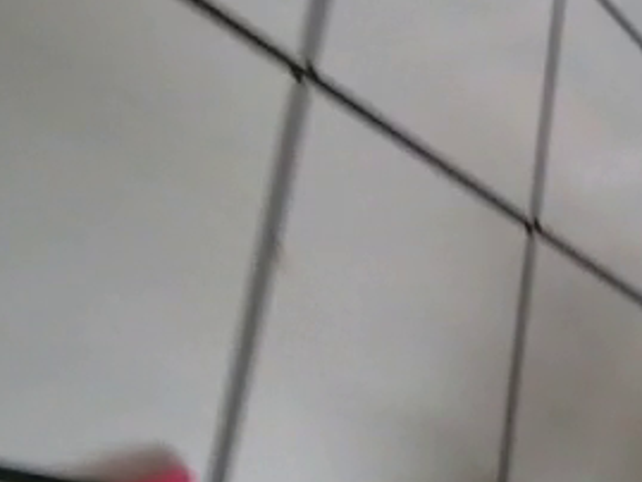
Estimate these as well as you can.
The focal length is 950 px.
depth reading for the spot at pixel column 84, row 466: 6.9 inches
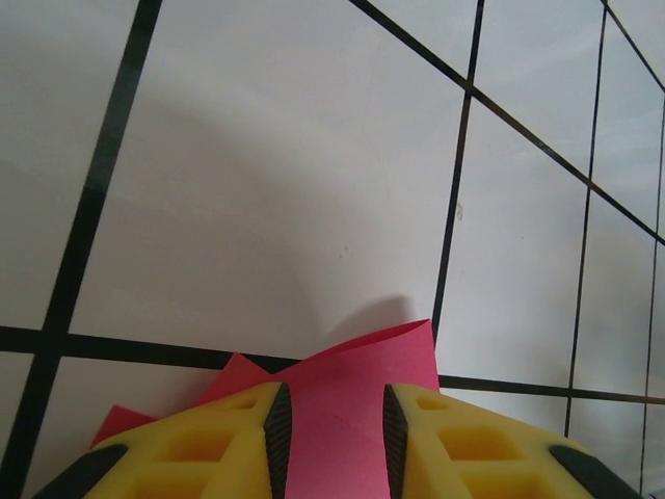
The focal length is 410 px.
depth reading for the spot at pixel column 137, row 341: 3.1 inches
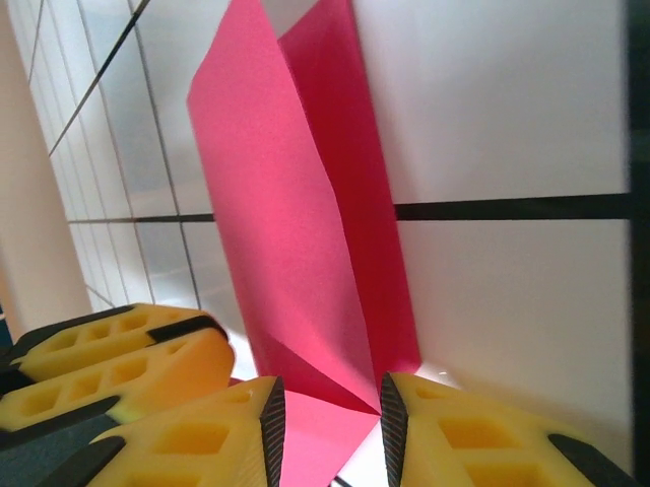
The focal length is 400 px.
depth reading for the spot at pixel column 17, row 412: 4.3 inches
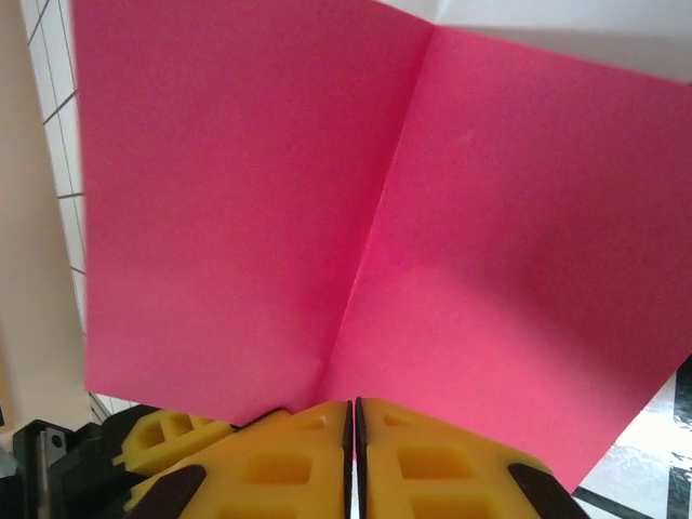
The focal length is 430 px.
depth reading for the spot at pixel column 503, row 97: 4.4 inches
